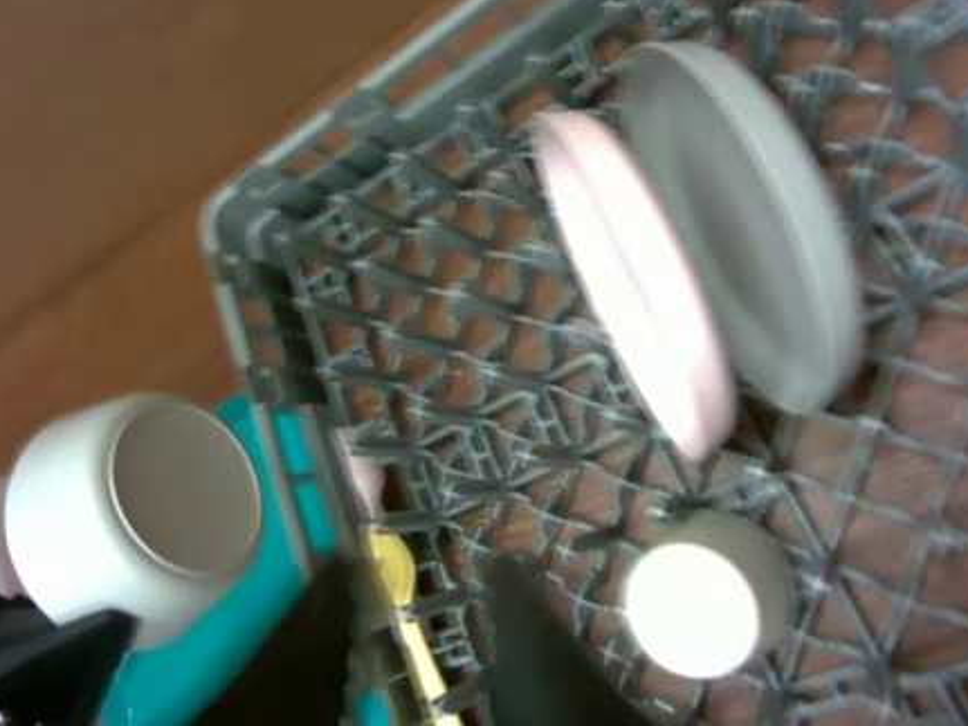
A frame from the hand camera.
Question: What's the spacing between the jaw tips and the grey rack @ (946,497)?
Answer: 38.3 cm away.

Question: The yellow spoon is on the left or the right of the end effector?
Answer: Left.

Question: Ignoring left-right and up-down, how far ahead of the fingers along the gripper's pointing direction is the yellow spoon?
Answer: Looks like 30.0 cm.

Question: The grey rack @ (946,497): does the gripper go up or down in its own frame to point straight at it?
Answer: Go down.

